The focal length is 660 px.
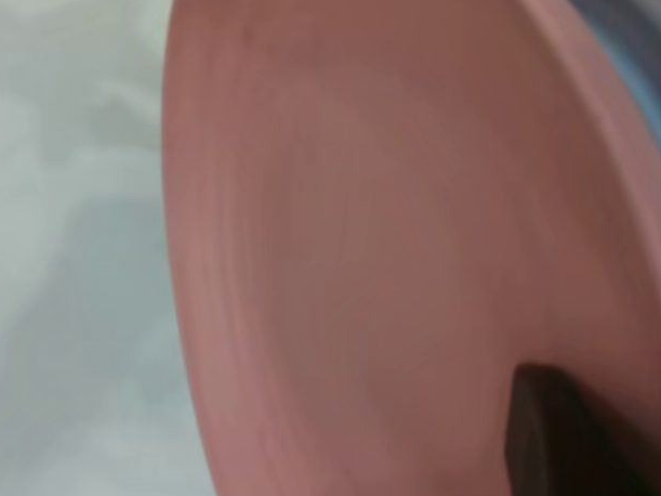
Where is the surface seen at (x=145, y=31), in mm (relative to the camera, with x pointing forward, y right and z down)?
(494, -138, -162)

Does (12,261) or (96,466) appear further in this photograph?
(12,261)

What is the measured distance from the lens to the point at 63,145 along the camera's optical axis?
458 millimetres

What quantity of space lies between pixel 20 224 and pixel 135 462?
0.177m

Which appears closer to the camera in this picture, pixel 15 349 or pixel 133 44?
pixel 15 349

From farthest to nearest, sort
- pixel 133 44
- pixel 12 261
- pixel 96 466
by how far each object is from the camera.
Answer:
pixel 133 44, pixel 12 261, pixel 96 466

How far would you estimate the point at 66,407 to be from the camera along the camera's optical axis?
1.283 feet

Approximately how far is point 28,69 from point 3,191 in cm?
9.9

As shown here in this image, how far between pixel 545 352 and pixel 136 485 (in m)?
0.315

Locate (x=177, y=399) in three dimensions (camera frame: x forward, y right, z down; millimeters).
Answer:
(396, -92, 91)

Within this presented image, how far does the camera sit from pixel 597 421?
0.345 feet

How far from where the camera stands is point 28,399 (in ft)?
1.287

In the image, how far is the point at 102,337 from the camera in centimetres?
40.9

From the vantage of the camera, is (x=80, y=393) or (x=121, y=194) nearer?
(x=80, y=393)

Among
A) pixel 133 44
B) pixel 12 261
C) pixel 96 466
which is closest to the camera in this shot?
pixel 96 466

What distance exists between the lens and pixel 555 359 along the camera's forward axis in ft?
0.398

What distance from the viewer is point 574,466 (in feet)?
0.296

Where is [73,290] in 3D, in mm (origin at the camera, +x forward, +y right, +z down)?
(420, -164, 27)

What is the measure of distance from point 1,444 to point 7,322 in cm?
7.4

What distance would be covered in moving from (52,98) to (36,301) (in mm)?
153

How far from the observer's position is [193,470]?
0.380 meters

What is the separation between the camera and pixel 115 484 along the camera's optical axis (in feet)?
1.232

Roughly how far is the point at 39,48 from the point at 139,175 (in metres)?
0.135
